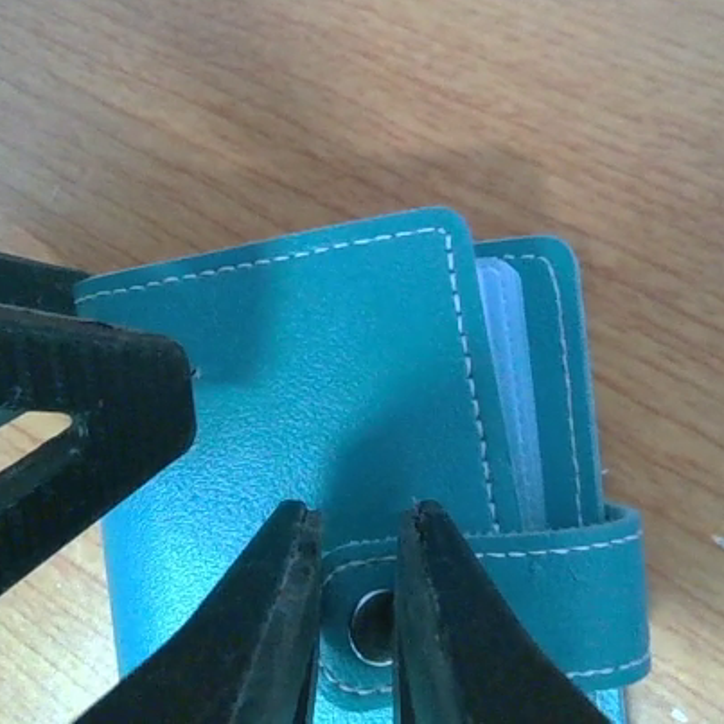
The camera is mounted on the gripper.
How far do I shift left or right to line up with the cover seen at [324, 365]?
left: 0.6 cm
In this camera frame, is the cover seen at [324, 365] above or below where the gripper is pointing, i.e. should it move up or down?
up
